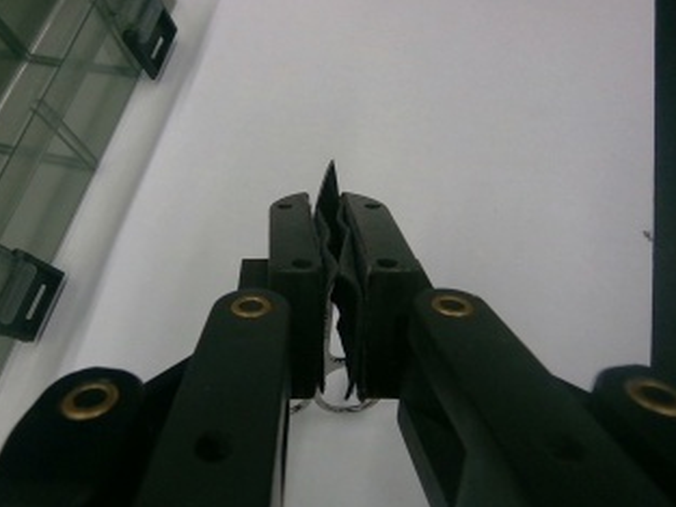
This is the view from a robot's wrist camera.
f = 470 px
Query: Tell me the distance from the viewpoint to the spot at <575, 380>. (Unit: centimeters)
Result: ~14.8 cm.
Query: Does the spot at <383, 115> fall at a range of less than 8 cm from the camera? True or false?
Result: False.
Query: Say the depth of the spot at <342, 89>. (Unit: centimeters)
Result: ~19.2 cm.
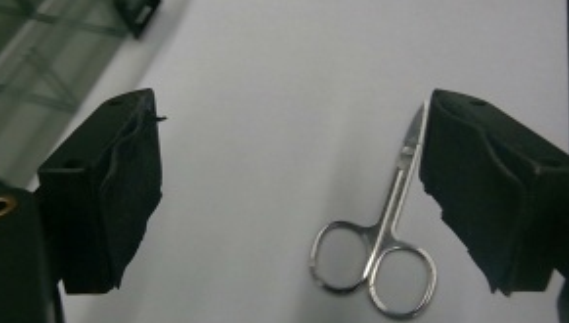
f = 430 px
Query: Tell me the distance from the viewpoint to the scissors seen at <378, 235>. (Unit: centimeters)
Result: ~15.6 cm.
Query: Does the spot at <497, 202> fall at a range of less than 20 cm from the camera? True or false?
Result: True.
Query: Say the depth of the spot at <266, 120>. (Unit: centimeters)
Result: ~18.3 cm.
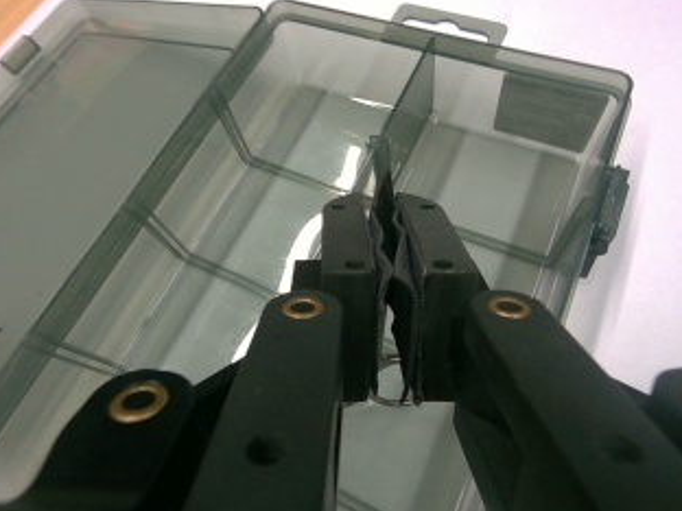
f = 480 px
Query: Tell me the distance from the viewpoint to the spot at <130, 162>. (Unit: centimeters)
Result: ~20.4 cm.
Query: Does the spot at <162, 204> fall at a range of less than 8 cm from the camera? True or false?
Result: False.
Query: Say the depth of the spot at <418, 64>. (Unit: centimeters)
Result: ~15.7 cm.
